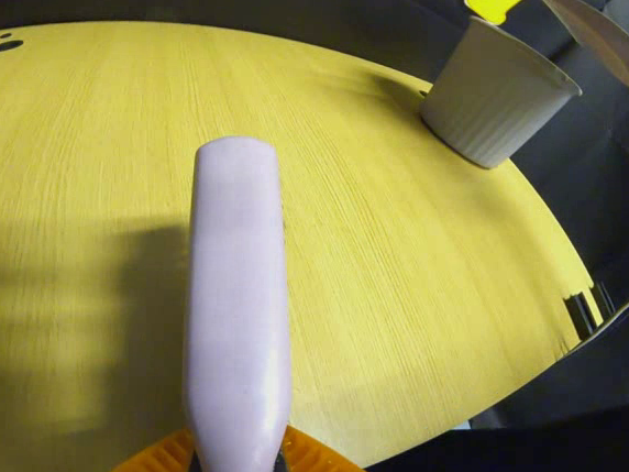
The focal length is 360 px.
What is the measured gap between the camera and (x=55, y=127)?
23.2cm

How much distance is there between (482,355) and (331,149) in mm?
267

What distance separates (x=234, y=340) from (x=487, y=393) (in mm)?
245

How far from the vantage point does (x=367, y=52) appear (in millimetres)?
696

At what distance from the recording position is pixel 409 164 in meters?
0.415

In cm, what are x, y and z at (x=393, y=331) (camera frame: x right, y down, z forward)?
(5.8, 7.4, 23.6)

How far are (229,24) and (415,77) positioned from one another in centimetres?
46.8

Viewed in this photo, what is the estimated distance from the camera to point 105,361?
0.143 metres

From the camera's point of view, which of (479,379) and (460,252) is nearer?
(479,379)

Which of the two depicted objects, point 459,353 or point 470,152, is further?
point 470,152

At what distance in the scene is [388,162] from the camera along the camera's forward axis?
15.53 inches

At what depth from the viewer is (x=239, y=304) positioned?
10.8cm

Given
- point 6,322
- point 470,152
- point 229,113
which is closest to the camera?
point 6,322

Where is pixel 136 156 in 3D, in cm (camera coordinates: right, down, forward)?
(-13.5, -7.4, 24.4)

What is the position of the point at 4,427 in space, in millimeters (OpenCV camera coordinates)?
(-142, 103, 93)

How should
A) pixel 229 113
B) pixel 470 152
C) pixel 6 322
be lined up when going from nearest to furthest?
pixel 6 322 → pixel 229 113 → pixel 470 152

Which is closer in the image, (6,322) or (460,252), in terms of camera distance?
(6,322)

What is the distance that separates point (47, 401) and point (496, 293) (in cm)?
38.2

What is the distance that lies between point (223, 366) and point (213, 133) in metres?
0.263

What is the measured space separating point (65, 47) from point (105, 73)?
139mm

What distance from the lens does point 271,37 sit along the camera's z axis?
60.0 centimetres

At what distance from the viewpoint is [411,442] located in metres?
0.185

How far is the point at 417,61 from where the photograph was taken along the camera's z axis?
29.09 inches
